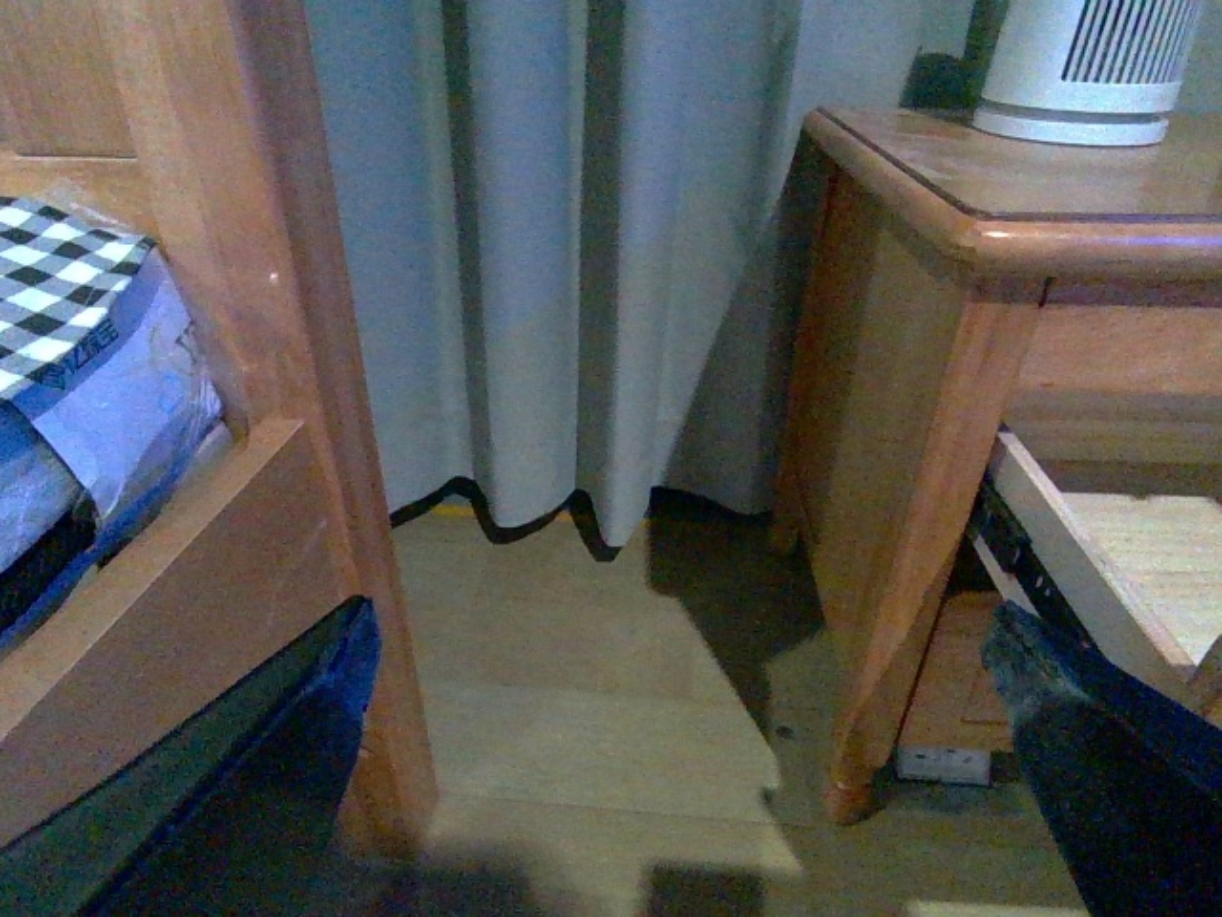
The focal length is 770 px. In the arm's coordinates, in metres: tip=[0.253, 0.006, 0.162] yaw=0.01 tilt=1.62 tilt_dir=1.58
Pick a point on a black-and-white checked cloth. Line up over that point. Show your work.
Black-and-white checked cloth: pixel (65, 268)
Going straight down, the gripper lands: below the picture
Error right in the picture ≈ -0.228 m
Error up in the picture ≈ 0.227 m
Picture right, in the arm's axes = (cos(yaw), sin(yaw)) = (cos(0.01), sin(0.01)) = (1.000, 0.010)
Picture up, in the arm's axes = (-sin(yaw), cos(yaw)) = (-0.010, 1.000)
Move = error right · picture right + error up · picture up = -0.228 · (1.000, 0.010) + 0.227 · (-0.010, 1.000) = (-0.230, 0.225) m
Target = tip + move = (0.253, 0.006) + (-0.230, 0.225) = (0.023, 0.231) m
Distance to move = √((-0.230)² + 0.225²) = 0.322 m
Lined up to begin with (within 0.02 m)? 0.322 ≥ 0.02, so no
